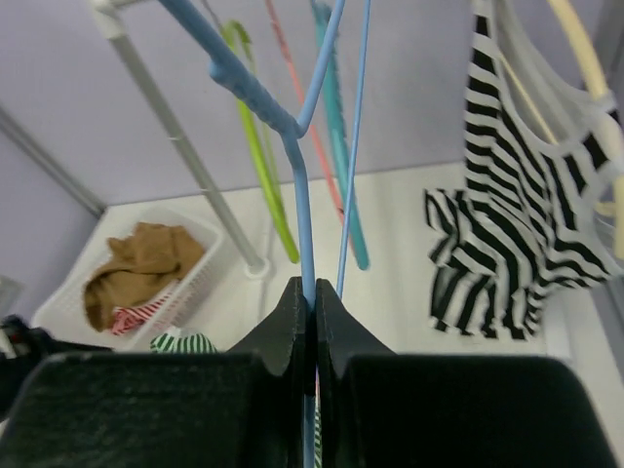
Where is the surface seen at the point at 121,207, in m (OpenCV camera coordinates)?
(-0.543, -0.087, 1.059)

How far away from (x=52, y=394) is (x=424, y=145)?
0.837 metres

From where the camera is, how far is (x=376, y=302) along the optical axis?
67.0cm

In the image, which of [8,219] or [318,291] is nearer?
[318,291]

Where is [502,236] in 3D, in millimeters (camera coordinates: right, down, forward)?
(311, -3, 633)

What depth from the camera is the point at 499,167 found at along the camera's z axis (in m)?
0.533

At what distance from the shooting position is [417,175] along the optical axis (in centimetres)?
83.1

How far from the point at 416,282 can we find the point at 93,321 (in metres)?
0.609

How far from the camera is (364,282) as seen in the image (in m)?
0.703

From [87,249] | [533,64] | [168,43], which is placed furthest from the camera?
[87,249]

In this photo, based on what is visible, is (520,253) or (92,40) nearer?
(520,253)

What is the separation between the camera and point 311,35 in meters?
0.644

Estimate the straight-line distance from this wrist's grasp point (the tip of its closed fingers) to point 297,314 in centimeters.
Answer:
4.4

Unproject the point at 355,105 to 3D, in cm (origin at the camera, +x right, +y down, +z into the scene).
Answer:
(7.7, -25.7, 74.0)

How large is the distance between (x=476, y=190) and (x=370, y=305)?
10.86 inches

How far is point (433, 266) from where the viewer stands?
2.245 ft

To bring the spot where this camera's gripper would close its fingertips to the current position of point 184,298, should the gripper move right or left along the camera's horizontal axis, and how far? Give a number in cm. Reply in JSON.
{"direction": "left", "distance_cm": 24.2}

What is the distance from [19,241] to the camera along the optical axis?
2.880ft

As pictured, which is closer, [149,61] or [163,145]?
[149,61]

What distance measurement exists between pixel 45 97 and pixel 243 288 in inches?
23.07

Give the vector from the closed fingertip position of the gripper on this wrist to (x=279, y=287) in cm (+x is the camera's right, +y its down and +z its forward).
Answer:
(-7.0, 7.6, 59.8)

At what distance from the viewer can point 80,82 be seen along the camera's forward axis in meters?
0.762

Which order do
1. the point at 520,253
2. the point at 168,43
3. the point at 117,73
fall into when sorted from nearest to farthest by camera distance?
1. the point at 520,253
2. the point at 168,43
3. the point at 117,73

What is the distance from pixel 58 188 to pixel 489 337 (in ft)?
3.470

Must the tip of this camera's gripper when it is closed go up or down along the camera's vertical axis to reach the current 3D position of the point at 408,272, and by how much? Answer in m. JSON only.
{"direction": "down", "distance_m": 0.043}

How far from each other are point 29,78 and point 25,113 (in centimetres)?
10.9

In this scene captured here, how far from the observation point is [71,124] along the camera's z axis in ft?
2.795
